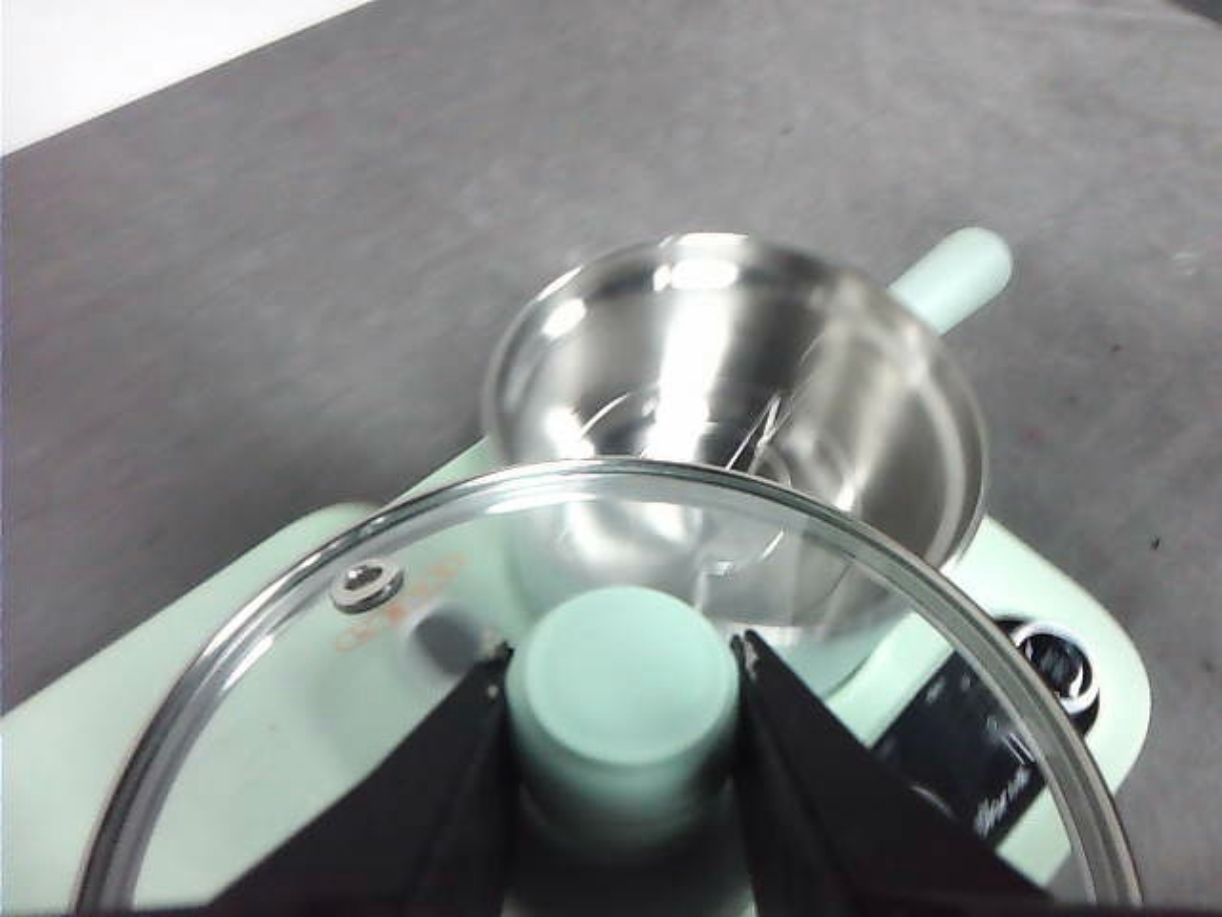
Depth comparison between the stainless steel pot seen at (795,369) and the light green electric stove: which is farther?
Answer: the stainless steel pot
